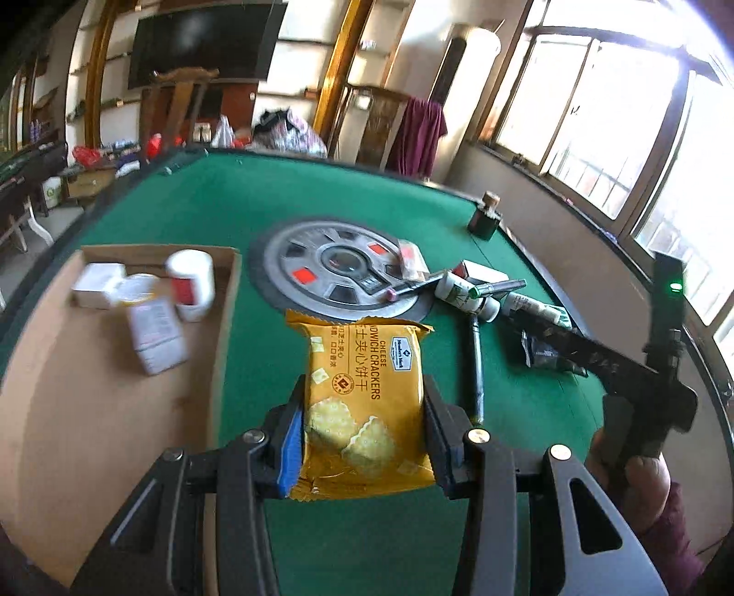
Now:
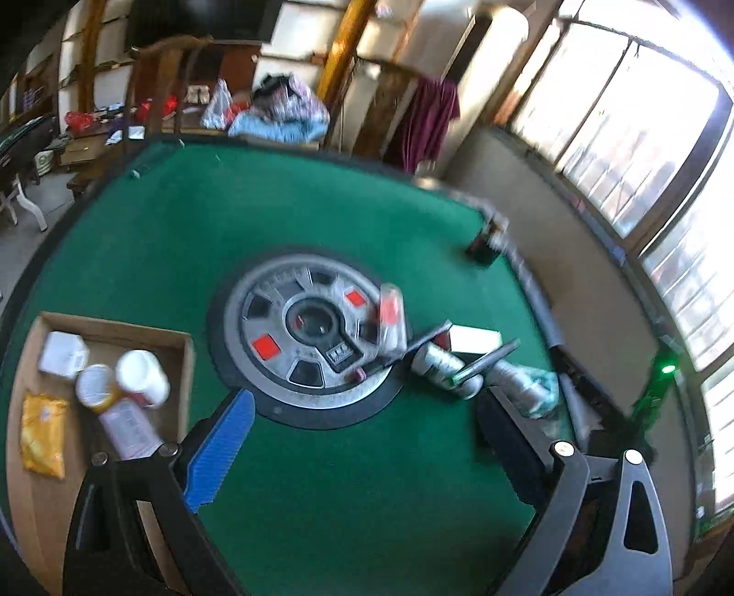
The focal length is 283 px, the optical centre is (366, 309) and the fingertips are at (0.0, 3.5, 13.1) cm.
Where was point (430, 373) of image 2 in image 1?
[453, 296]
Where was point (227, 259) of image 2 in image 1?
[259, 223]
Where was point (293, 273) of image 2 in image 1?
[321, 231]
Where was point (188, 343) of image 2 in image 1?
[236, 258]
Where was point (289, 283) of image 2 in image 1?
[319, 236]
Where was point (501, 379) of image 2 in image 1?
[518, 303]
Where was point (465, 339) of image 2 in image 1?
[480, 272]
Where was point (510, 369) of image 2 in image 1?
[524, 297]
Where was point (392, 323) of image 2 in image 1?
[413, 261]
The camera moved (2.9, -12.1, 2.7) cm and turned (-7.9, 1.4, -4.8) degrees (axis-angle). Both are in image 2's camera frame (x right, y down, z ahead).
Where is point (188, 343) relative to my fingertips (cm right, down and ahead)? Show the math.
Match in image 1: (236, 258)
Lens distortion: too large to triangulate
Depth by eye: about 20.7 cm
Right of the camera: about -15.2 cm
Down from the camera: about 2.8 cm
Offset = (right, down, depth) - fingertips = (-15.2, 2.8, 20.7) - (0.0, 3.5, 13.1) = (-15.2, -0.7, 7.6) cm
If I closed now, would that point be between the fingertips? no
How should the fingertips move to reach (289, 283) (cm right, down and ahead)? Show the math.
Match in image 1: (319, 236)
Lens distortion: small
Without the rotation = (319, 236) rotated by (7.9, -1.4, 4.8) degrees = (318, 188)
Shift in y = 188 - 283 = -95 px
Pixels from centre = 188 - 309 = -121 px
Depth = (focal length * move down - pixels from centre * move ahead) / shift = (283 * (-12.1) - (-121) * 2.7) / (-95) = (-3424.3 - (-326.7)) / (-95) = -3097.6 / (-95) = 32.6 cm
Right of the camera: about -9.1 cm
Down from the camera: about -3.2 cm
Offset = (right, down, depth) - fingertips = (-9.1, -3.2, 32.6) - (0.0, 3.5, 13.1) = (-9.1, -6.7, 19.5) cm
If I closed now, would that point be between the fingertips? no
